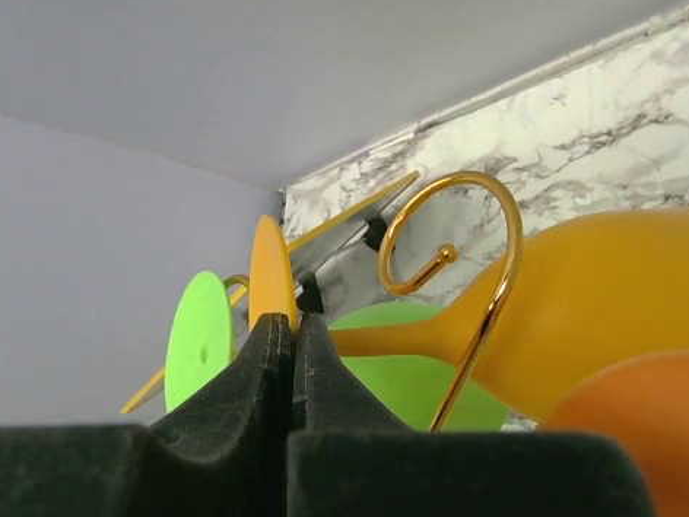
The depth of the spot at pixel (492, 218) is 57.9 centimeters.
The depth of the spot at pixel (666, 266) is 14.5 centimeters.
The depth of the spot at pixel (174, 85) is 64.3 centimeters.
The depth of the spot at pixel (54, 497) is 3.0 centimeters.
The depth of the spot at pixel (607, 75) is 51.0 centimeters.
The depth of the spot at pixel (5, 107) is 71.3 centimeters.
